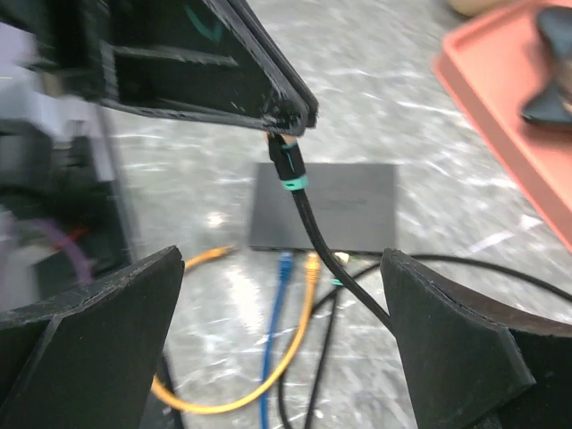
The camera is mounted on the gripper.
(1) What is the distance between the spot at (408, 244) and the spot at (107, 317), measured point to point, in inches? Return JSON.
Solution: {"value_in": 13.3}
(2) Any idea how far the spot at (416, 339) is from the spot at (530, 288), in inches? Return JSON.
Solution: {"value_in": 12.4}
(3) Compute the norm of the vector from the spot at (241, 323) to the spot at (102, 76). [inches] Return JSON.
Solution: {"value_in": 11.8}
